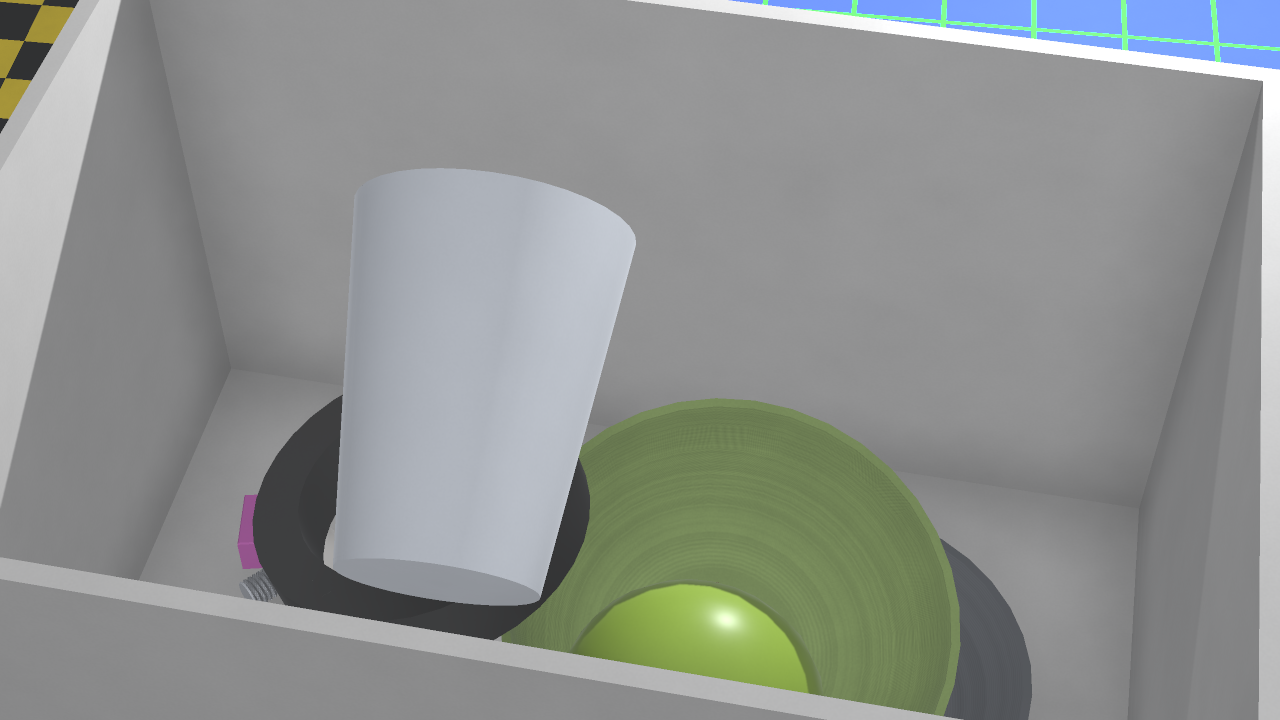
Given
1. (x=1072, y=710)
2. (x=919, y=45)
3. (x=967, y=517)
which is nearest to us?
(x=919, y=45)

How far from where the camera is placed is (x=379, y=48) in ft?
2.345

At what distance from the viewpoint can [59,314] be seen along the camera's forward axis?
68.4 cm

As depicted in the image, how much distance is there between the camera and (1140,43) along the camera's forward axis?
1002 millimetres

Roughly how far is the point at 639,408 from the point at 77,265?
0.235 meters

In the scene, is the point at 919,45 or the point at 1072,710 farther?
the point at 1072,710

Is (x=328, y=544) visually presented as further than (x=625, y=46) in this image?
Yes

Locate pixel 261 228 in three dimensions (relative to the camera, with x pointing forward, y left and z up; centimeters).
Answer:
(79.5, 14.3, 5.0)

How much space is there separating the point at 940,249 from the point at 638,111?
0.381 ft

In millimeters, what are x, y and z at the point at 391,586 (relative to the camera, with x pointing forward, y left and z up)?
(628, 74, -67)

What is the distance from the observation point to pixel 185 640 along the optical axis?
532 mm

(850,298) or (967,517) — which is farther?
(967,517)

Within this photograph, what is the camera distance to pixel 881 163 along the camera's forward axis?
70.8 cm

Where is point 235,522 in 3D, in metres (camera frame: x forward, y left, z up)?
(0.810, 0.156, -0.062)

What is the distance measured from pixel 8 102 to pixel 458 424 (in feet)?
4.990

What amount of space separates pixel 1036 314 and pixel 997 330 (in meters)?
0.017

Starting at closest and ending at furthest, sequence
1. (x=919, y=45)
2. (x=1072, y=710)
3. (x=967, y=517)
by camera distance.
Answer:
(x=919, y=45) → (x=1072, y=710) → (x=967, y=517)

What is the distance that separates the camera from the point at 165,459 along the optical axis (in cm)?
80.2

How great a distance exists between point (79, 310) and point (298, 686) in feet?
0.703

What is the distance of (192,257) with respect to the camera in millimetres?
798

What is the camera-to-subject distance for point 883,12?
1.017m

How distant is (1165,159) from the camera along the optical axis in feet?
2.239

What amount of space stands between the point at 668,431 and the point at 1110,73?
188 mm
